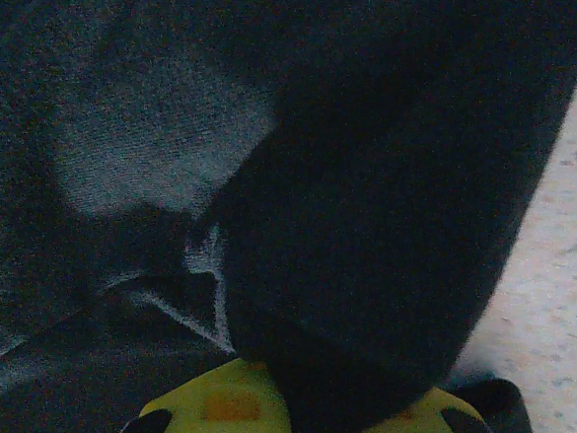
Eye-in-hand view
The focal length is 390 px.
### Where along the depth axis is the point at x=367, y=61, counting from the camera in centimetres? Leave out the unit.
10.7

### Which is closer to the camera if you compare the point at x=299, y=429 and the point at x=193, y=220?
point at x=299, y=429

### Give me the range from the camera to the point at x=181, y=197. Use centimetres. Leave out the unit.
12.1

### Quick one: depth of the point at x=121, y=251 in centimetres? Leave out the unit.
12.6

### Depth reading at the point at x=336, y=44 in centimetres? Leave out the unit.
10.6

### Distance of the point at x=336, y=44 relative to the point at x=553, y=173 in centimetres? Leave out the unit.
7.3

